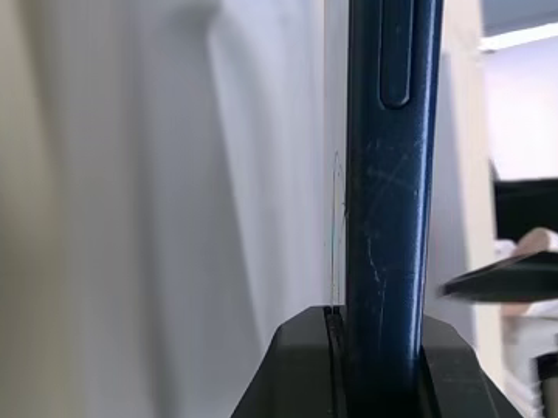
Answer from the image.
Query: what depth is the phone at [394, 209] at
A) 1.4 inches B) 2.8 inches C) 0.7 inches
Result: B
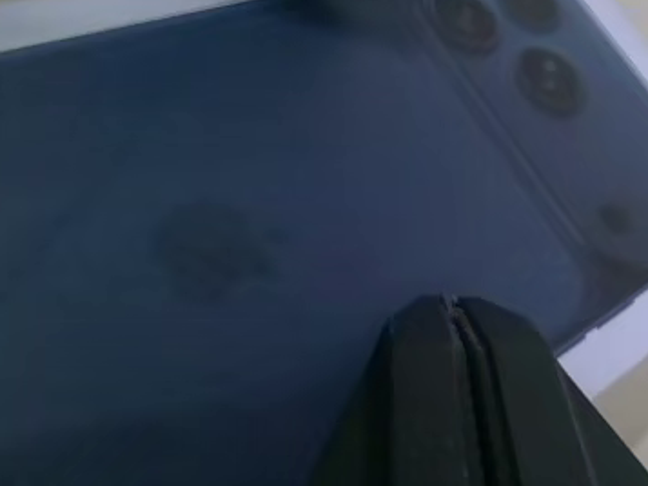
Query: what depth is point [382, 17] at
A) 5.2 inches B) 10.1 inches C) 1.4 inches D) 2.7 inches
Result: A
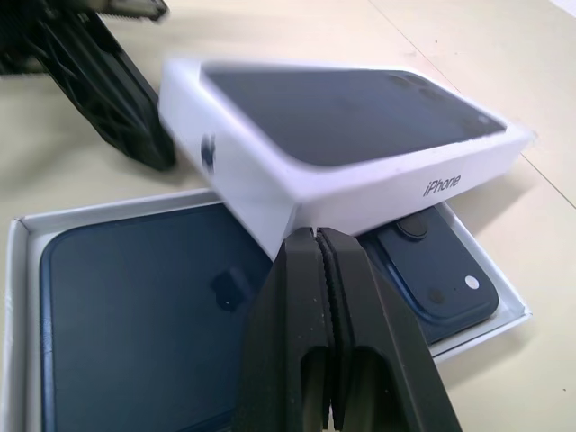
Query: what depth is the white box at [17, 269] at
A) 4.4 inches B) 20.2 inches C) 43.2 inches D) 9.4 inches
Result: A
